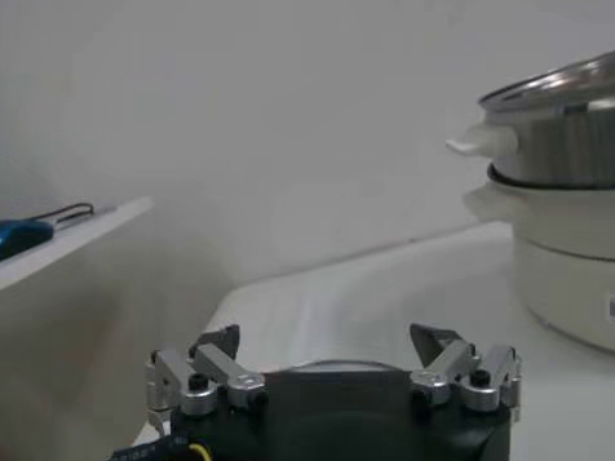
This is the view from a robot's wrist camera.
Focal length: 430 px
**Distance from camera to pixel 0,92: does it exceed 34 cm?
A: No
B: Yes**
B

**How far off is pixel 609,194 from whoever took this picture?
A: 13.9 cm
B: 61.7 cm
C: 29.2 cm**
C

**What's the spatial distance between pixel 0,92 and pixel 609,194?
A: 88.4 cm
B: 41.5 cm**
A

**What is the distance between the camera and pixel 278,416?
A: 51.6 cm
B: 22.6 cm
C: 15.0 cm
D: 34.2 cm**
C

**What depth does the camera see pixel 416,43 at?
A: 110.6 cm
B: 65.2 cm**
B

